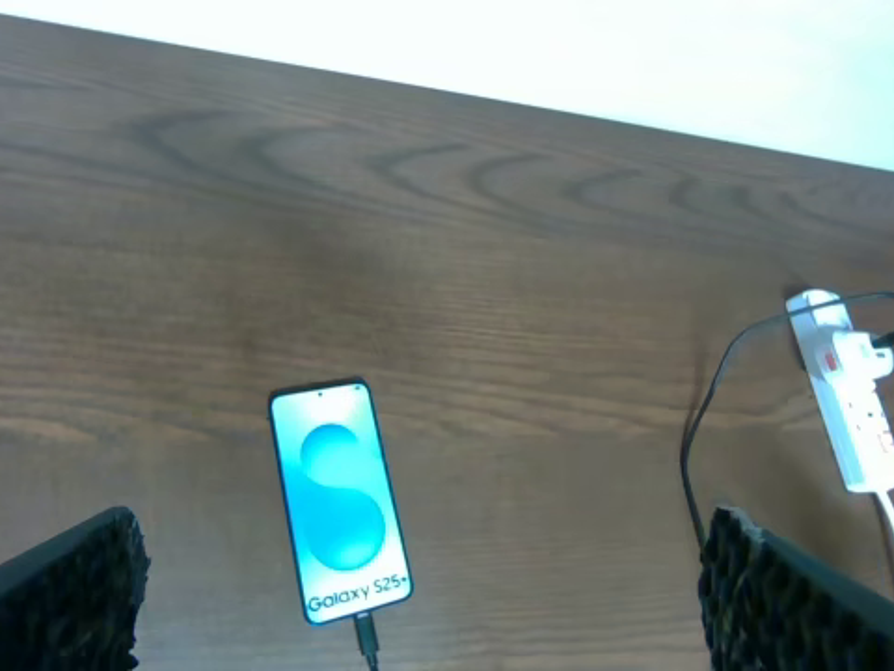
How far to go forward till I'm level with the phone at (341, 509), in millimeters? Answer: roughly 256 mm
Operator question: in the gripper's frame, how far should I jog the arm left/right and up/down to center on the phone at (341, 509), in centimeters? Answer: left 6.5 cm; down 22.3 cm
